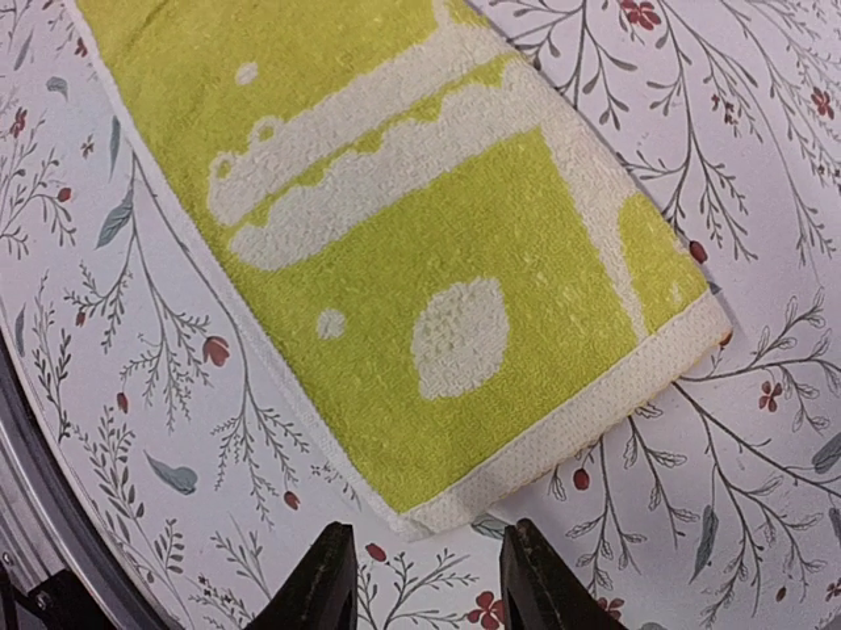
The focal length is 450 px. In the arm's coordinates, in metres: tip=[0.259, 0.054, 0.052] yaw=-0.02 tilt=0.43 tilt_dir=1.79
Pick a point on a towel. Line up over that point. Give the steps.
Towel: at (468, 292)
Spot straight below the gripper: (442, 471)
Gap right in the picture ≈ 0.009 m
Gap up in the picture ≈ 0.057 m
Picture right, in the arm's axes = (cos(yaw), sin(yaw)) = (cos(-0.02), sin(-0.02)) = (1.000, -0.020)
Picture up, in the arm's axes = (-sin(yaw), cos(yaw)) = (0.020, 1.000)
Move = gap right × picture right + gap up × picture up = 0.009 × (1.000, -0.020) + 0.057 × (0.020, 1.000) = (0.010, 0.057) m
Target = tip + move = (0.259, 0.054) + (0.010, 0.057) = (0.269, 0.111) m
Length of the move = √(0.010² + 0.057²) = 0.058 m
Lined up before the move (within 0.02 m)? 0.058 ≥ 0.02, so no
